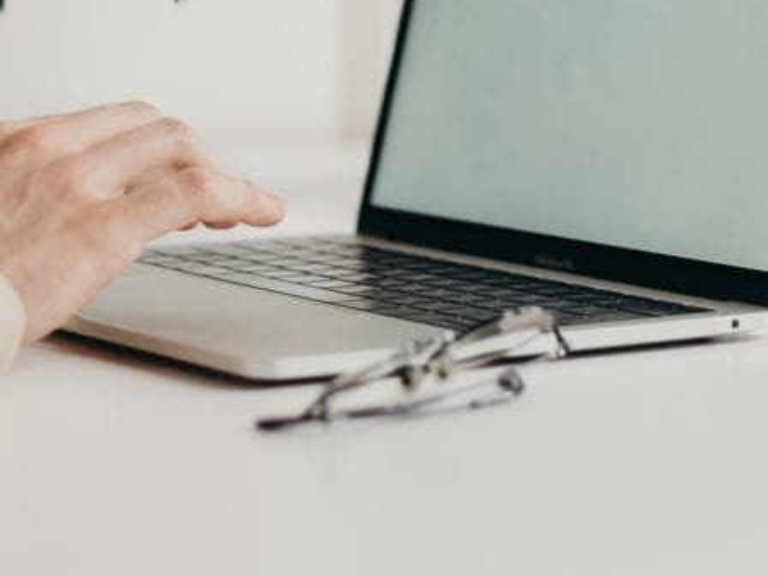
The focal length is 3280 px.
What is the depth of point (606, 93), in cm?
122.0
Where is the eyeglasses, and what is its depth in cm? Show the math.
Location: (439, 372)
Endpoints: (261, 427), (563, 336)
Size in pixels = √((563 - 261)² + (427 - 336)²) = 315 px
True size ≈ 9.9 cm
Distance = focal length · true size / size in pixels = 3280 · 9.9 / 315 = 103.1 cm
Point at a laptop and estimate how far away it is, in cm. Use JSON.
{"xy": [582, 71], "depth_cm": 123.5}
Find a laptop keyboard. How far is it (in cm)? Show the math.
Location: (405, 285)
Endpoints: (141, 258), (705, 311)
Size in pixels = √((705 - 141)² + (311 - 258)²) = 566 px
True size ≈ 20.3 cm
Distance = focal length · true size / size in pixels = 3280 · 20.3 / 566 = 117.6 cm
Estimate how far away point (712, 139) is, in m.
1.17
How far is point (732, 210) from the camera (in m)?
1.15
